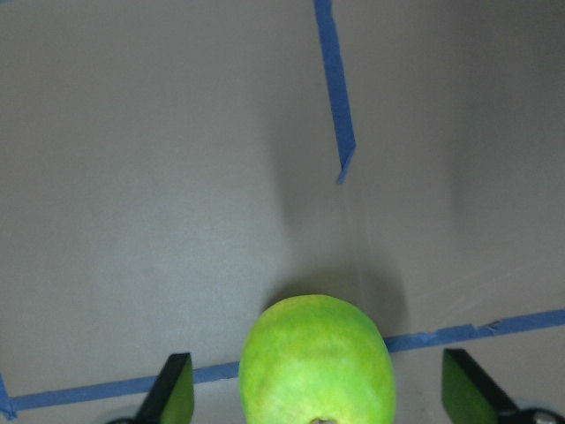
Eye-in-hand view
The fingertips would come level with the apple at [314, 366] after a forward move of 2.6cm.
